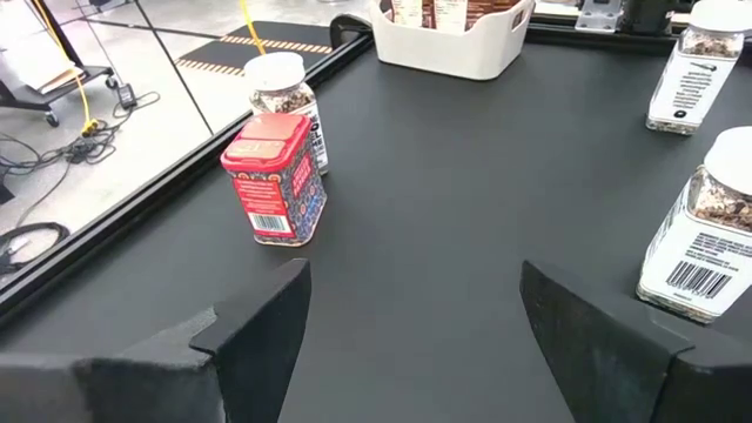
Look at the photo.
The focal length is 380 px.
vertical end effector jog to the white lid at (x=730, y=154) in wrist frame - 22 mm up
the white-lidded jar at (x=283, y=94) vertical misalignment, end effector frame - 43 mm up
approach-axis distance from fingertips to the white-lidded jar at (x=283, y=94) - 212 mm
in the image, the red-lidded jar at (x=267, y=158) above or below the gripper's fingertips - above
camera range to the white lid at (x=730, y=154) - 179 mm
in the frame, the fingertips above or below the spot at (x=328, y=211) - below
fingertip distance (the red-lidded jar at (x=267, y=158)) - 169 mm
